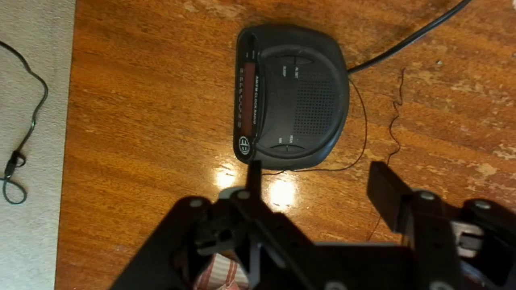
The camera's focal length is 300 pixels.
what depth is the rounded black plastic alarm clock at
Answer in mm. Reply in plain English.
=> Approximately 264 millimetres.
Teleop here, how wide is the rounded black plastic alarm clock so I can set the jaws, in mm? Reply in plain English.
=> Looks like 110 millimetres.
